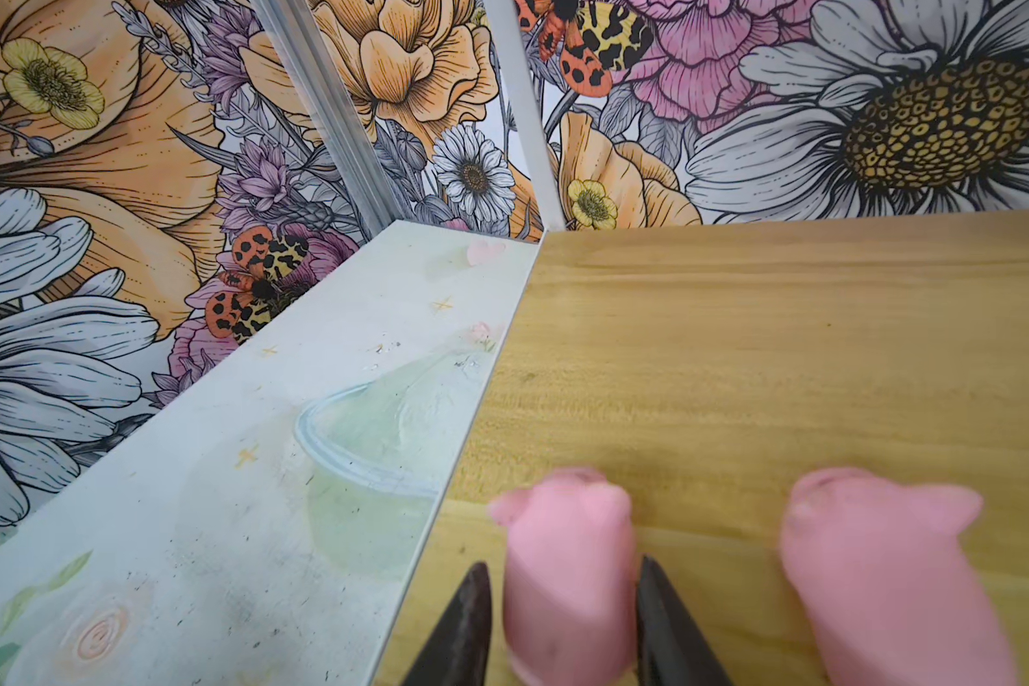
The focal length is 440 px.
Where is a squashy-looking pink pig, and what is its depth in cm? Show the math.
Location: (568, 603)
Opposite edges: (503, 594), (635, 577)
Size in pixels = sqrt((635 - 503)^2 + (594 - 577)^2) = 133 px
True size: about 2.7 cm
Depth = focal length * true size / size in pixels = 440 * 2.7 / 133 = 8.9 cm
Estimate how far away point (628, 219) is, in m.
0.474
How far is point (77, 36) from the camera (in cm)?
38.7
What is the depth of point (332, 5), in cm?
48.9
